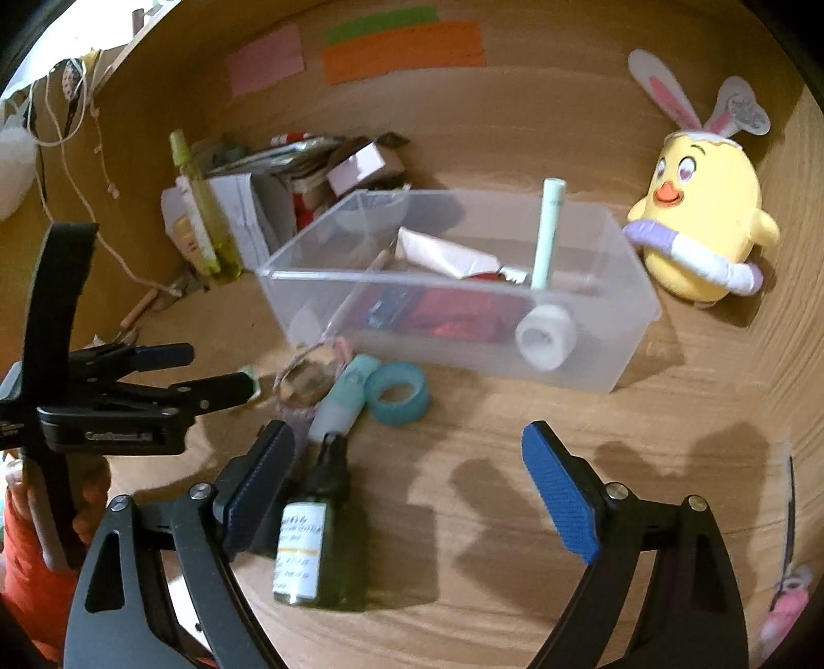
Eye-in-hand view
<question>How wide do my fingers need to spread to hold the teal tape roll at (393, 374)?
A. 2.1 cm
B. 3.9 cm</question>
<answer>B</answer>
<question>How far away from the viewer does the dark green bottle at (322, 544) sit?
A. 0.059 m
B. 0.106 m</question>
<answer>B</answer>
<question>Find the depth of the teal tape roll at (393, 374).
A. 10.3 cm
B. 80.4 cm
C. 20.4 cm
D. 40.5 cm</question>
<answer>C</answer>
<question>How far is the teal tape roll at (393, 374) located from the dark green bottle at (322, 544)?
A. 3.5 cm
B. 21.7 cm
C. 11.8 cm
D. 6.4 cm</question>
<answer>C</answer>
